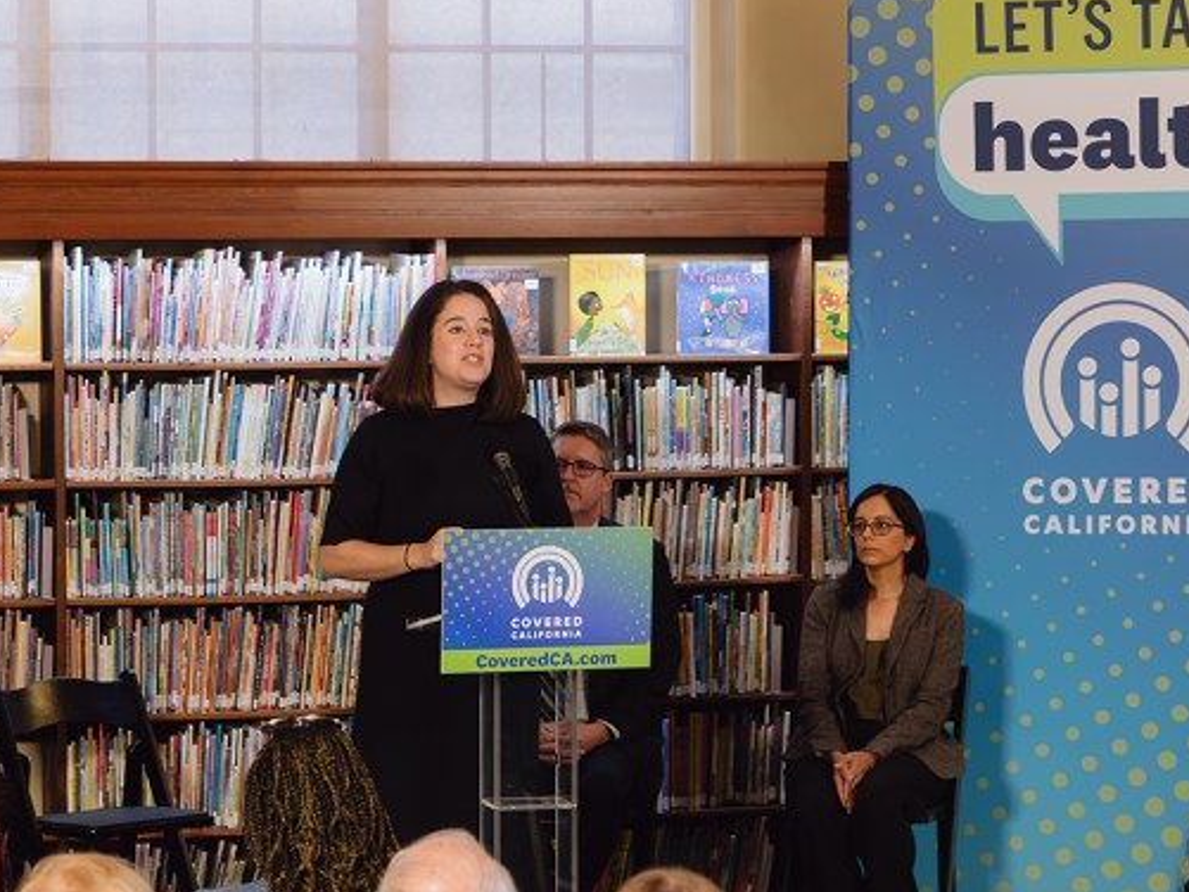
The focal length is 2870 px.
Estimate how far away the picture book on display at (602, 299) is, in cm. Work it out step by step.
Edges: (607, 254), (607, 357)
Physical size ≈ 28.2 cm
Size in pixels = 357 − 254 = 103 px
Depth = focal length × physical size ÷ size in pixels = 2870 × 28.2 ÷ 103 = 785.8 cm
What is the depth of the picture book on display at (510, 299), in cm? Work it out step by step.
Edges: (458, 264), (541, 354)
Physical size ≈ 33.7 cm
Size in pixels = √((541 − 458)² + (354 − 264)²) = 122 px
Depth = focal length × physical size ÷ size in pixels = 2870 × 33.7 ÷ 122 = 792.8 cm
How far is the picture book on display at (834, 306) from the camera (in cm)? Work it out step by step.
Edges: (833, 257), (833, 356)
Physical size ≈ 27.2 cm
Size in pixels = 356 − 257 = 99 px
Depth = focal length × physical size ÷ size in pixels = 2870 × 27.2 ÷ 99 = 788.5 cm
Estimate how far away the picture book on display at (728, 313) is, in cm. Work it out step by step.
Edges: (722, 258), (722, 355)
Physical size ≈ 26.9 cm
Size in pixels = 355 − 258 = 97 px
Depth = focal length × physical size ÷ size in pixels = 2870 × 26.9 ÷ 97 = 795.9 cm
